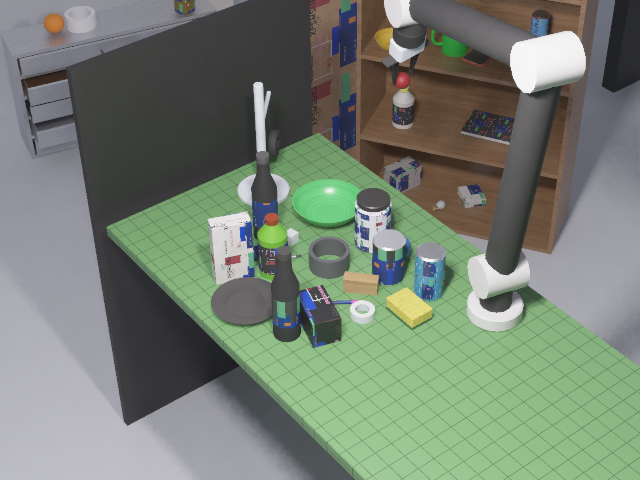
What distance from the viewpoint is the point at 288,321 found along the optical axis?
2.605m

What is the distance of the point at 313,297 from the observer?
8.695 ft

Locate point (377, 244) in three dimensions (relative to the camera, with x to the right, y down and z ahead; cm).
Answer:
(12.7, 1.0, 272.2)

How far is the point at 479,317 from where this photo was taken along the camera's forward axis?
2.651m

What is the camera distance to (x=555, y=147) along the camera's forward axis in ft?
12.863

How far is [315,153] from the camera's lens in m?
3.182

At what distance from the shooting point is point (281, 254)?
8.234 ft

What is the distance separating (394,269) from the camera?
9.013 ft

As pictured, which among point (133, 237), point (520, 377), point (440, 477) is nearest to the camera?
point (440, 477)

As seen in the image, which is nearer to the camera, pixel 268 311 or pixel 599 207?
pixel 268 311

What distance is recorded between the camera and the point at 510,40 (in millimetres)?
2261

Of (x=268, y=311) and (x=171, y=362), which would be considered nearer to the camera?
(x=268, y=311)

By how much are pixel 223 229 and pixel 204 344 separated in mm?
847

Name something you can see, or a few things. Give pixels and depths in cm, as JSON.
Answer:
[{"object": "bottle", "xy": [269, 244], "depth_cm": 273.4}]

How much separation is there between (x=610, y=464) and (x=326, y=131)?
6.812 feet

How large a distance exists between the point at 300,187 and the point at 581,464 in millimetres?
1002

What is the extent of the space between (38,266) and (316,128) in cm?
102.7

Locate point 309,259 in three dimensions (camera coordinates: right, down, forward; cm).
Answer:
(-2.4, 4.4, 280.9)
